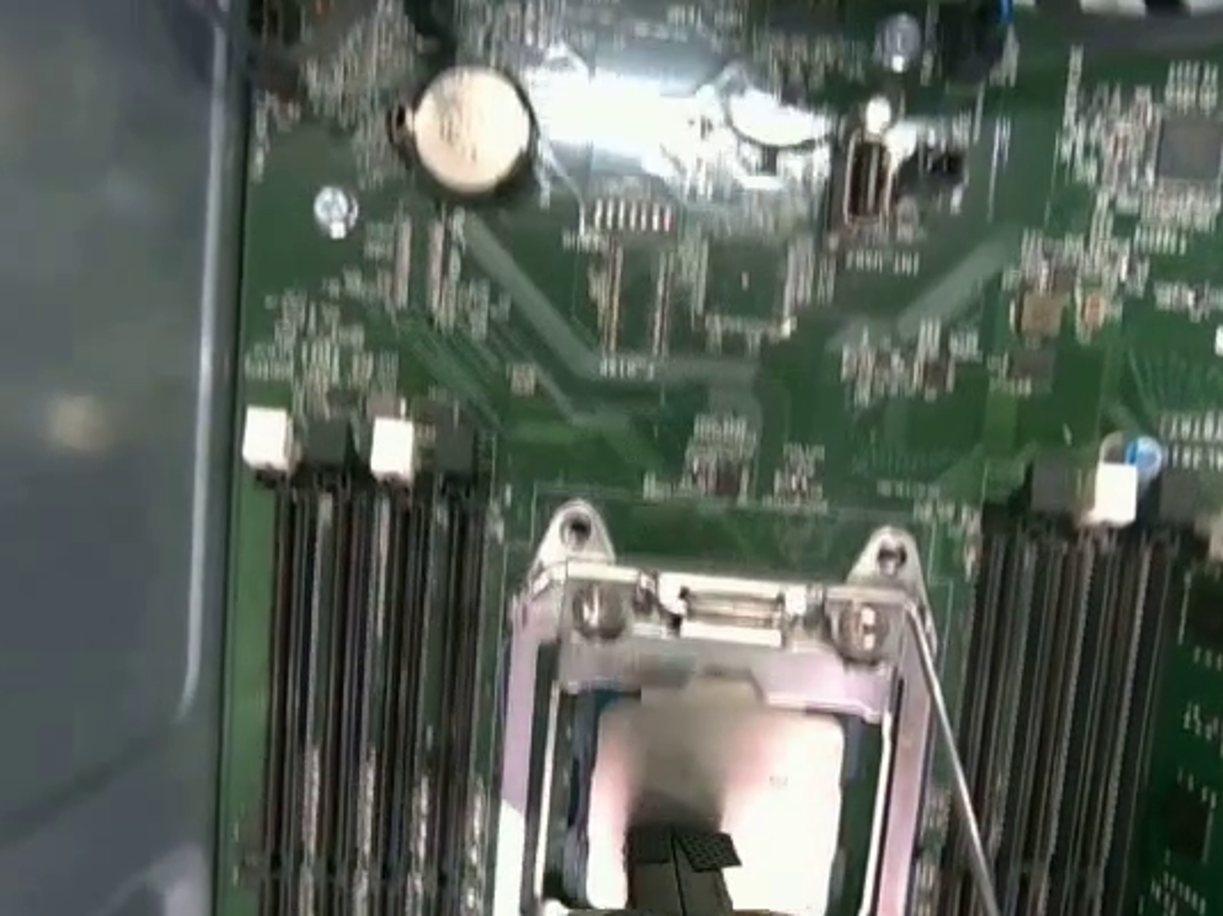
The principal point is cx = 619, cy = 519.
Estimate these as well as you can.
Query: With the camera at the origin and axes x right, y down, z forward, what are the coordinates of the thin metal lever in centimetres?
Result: (6.1, 4.5, 16.5)
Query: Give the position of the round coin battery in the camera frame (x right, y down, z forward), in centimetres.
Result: (-2.6, -6.6, 15.3)
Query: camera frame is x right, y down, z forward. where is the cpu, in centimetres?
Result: (2.3, 4.4, 15.9)
